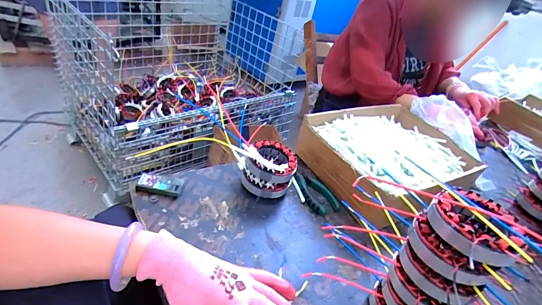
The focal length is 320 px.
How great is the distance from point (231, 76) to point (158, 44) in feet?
1.50

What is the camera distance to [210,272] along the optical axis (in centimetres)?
32.8

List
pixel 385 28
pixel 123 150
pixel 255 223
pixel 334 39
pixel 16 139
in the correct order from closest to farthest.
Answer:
pixel 255 223
pixel 385 28
pixel 123 150
pixel 334 39
pixel 16 139

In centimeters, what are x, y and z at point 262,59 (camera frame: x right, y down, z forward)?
(-3.9, -43.3, 150.0)

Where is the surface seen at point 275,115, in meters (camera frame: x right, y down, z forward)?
(0.020, -0.162, 1.417)

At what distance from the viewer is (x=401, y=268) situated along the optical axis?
0.37 metres

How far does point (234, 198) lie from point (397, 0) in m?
0.74

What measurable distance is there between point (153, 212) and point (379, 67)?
720 millimetres

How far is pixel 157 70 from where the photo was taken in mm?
1596

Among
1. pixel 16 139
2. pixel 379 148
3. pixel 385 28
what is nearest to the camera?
pixel 379 148

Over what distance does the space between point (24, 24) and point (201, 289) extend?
2.23 metres

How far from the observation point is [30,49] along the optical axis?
1.90 meters

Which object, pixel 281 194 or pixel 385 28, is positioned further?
pixel 385 28

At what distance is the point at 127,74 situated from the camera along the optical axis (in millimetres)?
1542

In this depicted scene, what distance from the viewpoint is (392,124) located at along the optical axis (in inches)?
28.38

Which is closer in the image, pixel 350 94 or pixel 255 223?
pixel 255 223

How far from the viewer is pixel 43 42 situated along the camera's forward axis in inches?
73.65

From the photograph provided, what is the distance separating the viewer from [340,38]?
1071 millimetres

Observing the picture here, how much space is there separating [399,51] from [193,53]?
1.21 m

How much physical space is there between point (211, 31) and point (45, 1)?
70.1 centimetres

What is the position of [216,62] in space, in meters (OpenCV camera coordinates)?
(-0.313, -0.516, 1.833)

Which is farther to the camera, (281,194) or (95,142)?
(95,142)

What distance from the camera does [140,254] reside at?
318 millimetres
